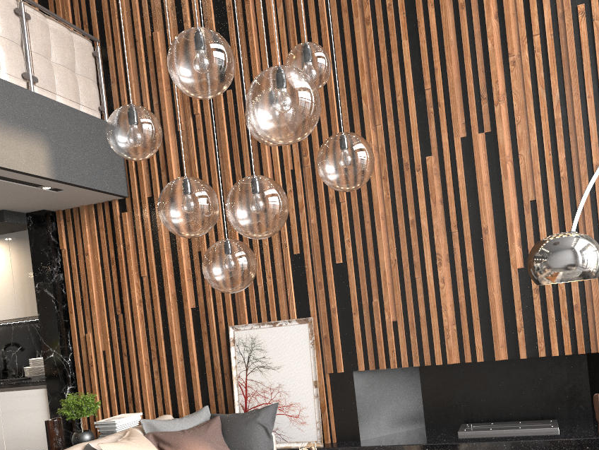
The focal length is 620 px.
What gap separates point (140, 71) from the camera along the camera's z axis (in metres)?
5.50

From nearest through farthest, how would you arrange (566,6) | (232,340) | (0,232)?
(566,6) < (232,340) < (0,232)

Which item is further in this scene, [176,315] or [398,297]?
[176,315]

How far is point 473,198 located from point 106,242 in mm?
3133

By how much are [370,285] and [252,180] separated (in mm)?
2518

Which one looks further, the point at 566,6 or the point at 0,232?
the point at 0,232

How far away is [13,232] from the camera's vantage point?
595 centimetres

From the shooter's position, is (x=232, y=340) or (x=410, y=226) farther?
(x=232, y=340)

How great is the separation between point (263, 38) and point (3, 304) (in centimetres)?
345

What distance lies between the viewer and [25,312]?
19.2ft

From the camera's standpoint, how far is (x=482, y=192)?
4414mm

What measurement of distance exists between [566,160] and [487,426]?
199 centimetres

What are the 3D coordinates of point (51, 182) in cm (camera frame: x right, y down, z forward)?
(-182, -30, 473)

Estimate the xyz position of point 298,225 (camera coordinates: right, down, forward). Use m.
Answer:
(-0.01, 0.00, 4.91)

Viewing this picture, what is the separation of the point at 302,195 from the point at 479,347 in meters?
1.77

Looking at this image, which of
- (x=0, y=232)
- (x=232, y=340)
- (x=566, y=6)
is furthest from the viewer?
(x=0, y=232)

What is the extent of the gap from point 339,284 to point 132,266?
73.2 inches

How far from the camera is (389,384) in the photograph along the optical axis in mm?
4763

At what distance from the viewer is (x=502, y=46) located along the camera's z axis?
4.51 m

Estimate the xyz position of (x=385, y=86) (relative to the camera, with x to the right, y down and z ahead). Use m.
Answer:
(0.64, -1.00, 4.76)

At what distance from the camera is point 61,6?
5.86 meters

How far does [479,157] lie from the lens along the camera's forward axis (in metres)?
4.45

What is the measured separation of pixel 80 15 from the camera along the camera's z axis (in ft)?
19.0
